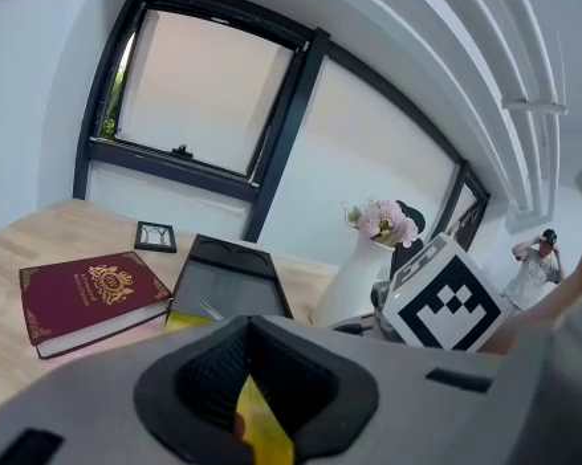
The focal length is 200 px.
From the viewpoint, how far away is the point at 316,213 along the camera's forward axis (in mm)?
1224

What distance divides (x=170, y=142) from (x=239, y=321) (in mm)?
1113

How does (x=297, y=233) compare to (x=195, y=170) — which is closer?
(x=195, y=170)

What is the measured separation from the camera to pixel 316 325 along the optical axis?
0.46 meters

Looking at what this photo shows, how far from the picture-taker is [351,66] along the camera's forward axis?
0.92 metres

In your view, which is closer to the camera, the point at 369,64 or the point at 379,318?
the point at 379,318

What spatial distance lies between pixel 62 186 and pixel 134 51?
2.525 ft

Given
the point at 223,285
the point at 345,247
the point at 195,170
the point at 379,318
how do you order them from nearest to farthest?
the point at 379,318
the point at 223,285
the point at 195,170
the point at 345,247

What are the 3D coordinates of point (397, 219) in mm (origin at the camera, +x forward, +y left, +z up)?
(360, -194, 22)

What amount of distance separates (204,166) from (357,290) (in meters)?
0.94

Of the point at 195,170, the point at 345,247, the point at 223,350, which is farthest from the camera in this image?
the point at 345,247

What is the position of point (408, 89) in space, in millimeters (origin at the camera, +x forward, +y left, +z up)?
(1014, -761, 838)

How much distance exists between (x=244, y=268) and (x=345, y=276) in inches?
8.57

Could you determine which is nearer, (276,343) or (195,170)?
(276,343)

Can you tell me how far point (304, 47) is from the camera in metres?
0.76

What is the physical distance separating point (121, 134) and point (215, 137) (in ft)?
1.75

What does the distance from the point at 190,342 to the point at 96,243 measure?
1.654 feet

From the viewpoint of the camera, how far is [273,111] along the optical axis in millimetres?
955

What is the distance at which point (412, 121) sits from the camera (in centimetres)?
123.6

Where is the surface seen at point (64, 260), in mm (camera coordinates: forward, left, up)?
(244, 449, -68)

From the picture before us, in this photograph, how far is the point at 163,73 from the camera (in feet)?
2.27

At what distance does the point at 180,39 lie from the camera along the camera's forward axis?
63.6 cm

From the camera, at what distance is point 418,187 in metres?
1.50
